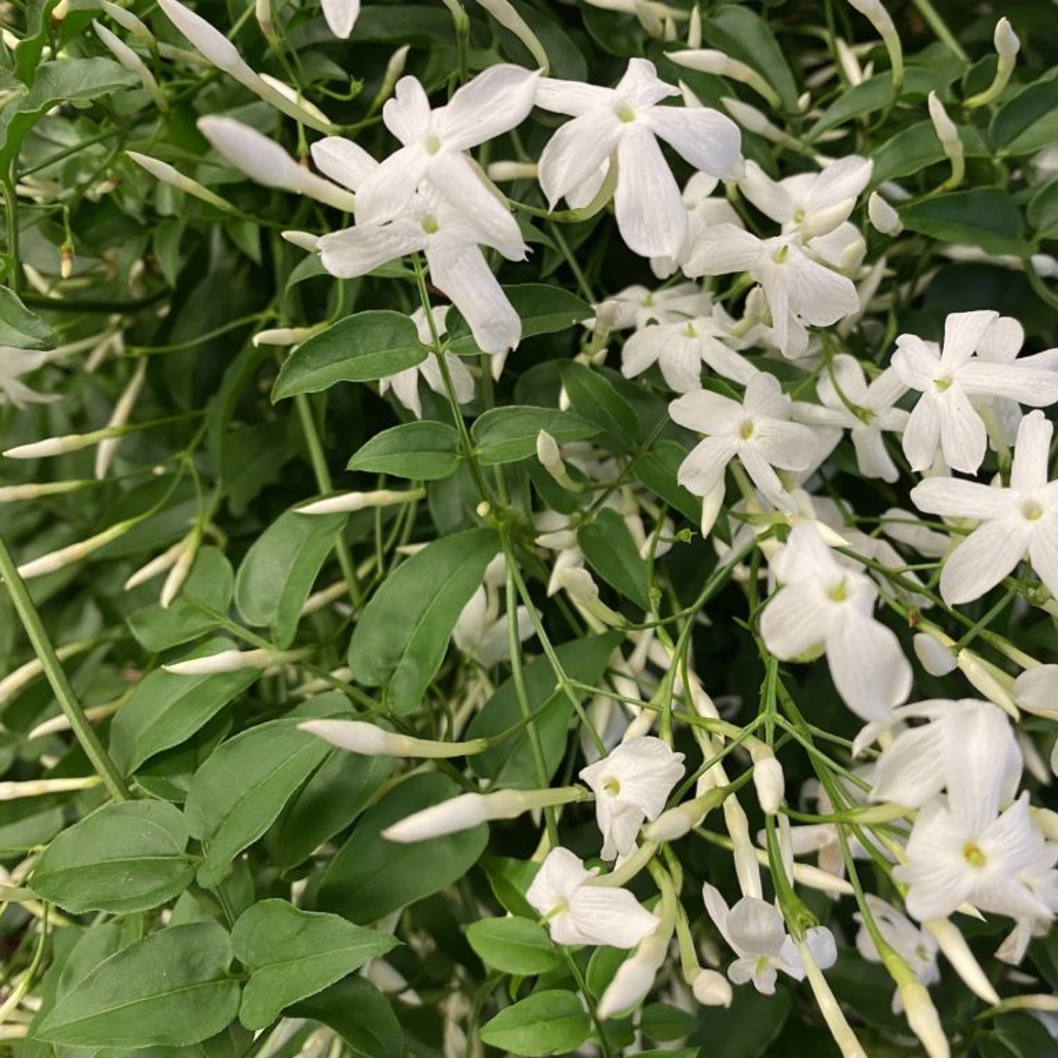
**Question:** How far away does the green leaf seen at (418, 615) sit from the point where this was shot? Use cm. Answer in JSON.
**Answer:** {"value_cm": 23.6}

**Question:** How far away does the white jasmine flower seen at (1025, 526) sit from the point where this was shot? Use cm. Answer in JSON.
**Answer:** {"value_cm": 20.6}

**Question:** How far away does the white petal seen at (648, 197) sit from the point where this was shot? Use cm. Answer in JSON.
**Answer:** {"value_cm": 20.6}

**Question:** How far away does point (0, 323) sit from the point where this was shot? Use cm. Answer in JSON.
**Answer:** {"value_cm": 23.1}

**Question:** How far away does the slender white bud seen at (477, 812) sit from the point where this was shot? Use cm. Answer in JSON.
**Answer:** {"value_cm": 19.4}

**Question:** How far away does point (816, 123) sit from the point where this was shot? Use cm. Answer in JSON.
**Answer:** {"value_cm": 28.8}

